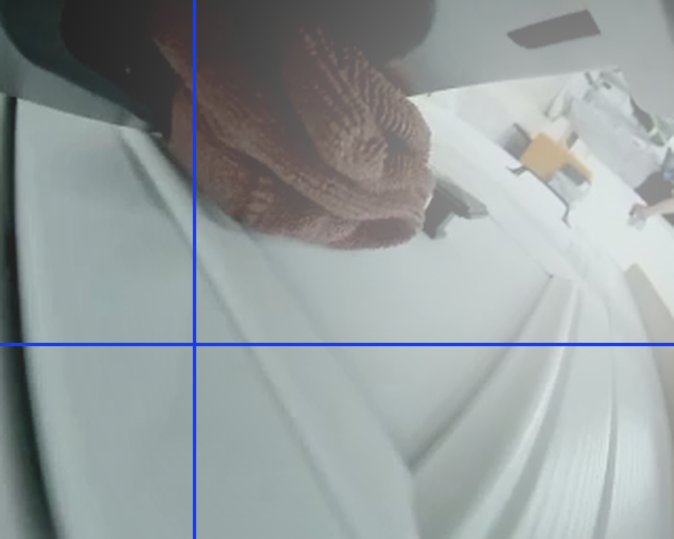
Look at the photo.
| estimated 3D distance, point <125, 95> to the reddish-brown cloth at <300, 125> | 4 cm. |
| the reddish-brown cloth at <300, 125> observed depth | 7 cm. |
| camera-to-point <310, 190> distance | 8 cm. |
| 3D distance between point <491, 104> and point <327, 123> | 190 cm. |
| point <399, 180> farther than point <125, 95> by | 3 cm. |
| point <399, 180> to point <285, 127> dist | 4 cm. |
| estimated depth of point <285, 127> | 7 cm. |
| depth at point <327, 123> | 7 cm. |
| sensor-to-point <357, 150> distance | 8 cm. |
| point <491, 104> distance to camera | 159 cm. |
